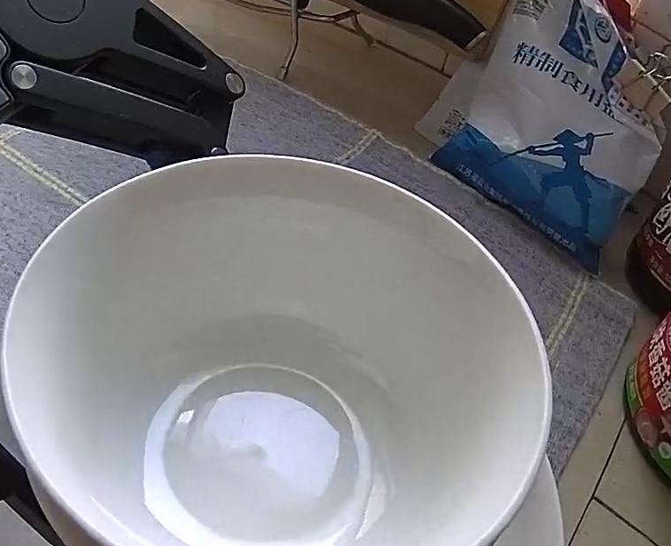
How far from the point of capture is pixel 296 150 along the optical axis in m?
0.36

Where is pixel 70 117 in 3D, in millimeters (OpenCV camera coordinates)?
(-66, -42, 157)

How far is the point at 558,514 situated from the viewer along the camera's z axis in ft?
0.60

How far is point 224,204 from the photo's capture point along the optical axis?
14.9 centimetres

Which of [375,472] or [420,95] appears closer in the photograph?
[375,472]

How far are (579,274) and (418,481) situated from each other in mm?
245

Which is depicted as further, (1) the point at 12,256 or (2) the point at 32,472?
(1) the point at 12,256

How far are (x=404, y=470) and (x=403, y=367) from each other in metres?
0.02

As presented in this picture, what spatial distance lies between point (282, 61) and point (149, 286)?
32.6cm

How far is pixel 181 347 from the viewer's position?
0.483 feet

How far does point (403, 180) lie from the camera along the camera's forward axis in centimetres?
36.3

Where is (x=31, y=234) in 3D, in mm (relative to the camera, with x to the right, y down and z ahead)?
(-139, -22, 285)

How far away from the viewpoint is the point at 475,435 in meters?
0.12

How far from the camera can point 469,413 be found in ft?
0.41

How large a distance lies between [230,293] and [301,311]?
0.056 feet

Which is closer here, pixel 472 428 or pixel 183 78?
pixel 472 428

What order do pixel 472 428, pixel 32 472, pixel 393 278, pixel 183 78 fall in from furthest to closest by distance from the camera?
pixel 183 78 > pixel 393 278 > pixel 472 428 > pixel 32 472

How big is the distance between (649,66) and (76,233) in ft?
1.11

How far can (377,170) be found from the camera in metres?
0.36

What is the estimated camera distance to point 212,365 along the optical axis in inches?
5.91

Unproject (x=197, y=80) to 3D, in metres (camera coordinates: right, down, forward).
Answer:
(-0.039, -0.057, 0.186)

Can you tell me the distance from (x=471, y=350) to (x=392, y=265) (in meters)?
0.03

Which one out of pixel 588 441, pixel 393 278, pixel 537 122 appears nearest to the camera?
pixel 393 278
